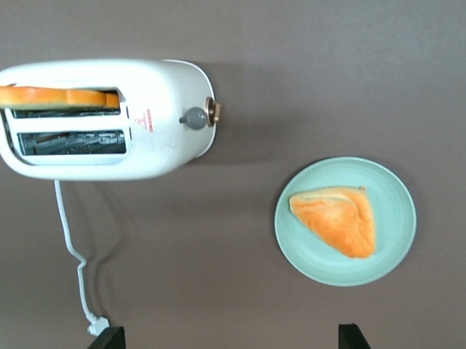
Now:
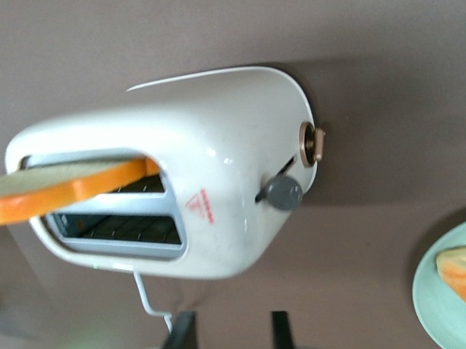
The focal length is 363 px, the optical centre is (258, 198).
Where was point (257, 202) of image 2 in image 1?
[180, 122]
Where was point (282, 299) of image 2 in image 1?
[181, 242]
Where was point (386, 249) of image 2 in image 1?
[258, 196]
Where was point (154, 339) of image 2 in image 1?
[58, 301]
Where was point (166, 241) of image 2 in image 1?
[113, 152]
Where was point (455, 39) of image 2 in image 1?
[296, 60]
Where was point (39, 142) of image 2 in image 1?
[25, 74]
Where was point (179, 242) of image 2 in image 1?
[124, 151]
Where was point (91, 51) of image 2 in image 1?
[46, 34]
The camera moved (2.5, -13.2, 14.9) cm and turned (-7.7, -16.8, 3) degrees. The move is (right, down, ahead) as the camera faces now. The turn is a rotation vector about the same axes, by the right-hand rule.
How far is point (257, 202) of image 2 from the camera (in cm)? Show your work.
In image 1: (180, 122)
Lens distortion: small
Corrected for the turn = (180, 122) rotated by (7.7, 16.8, -3) degrees = (282, 73)
Parallax in y = 73 − 202 = -129 px
Pixels from centre = 73 − 198 = -125 px
Depth = (focal length × move down − pixels from centre × move ahead) / parallax = (363 × (-13.2) − (-125) × 14.9) / (-129) = (-4791.6 − (-1862.5)) / (-129) = -2929.1 / (-129) = 22.7 cm
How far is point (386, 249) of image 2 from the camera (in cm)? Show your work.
In image 1: (258, 196)
Lens distortion: small
Corrected for the turn = (258, 196) rotated by (7.7, 16.8, -3) degrees = (367, 142)
Parallax in y = 142 − 249 = -107 px
Pixels from centre = 142 − 198 = -56 px
Depth = (focal length × move down − pixels from centre × move ahead) / parallax = (363 × (-13.2) − (-56) × 14.9) / (-107) = (-4791.6 − (-834.4)) / (-107) = -3957.2 / (-107) = 37.0 cm
